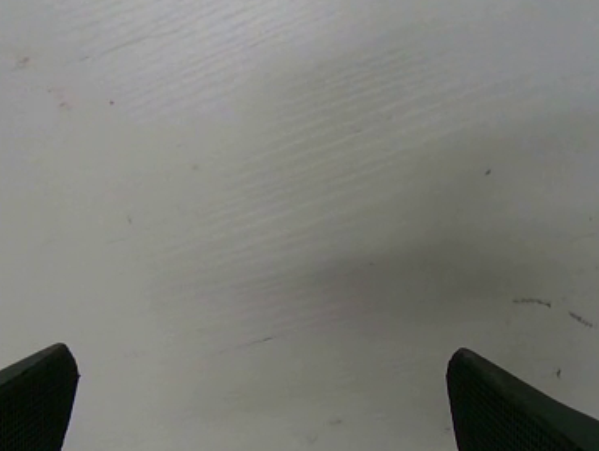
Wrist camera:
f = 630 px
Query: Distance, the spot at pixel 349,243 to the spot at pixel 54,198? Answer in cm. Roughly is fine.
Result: Around 13 centimeters.
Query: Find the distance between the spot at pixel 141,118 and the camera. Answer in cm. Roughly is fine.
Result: Around 25 centimeters.
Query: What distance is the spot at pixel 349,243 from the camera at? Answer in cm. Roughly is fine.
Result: Around 26 centimeters.
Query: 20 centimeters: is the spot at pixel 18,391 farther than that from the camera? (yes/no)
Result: No.
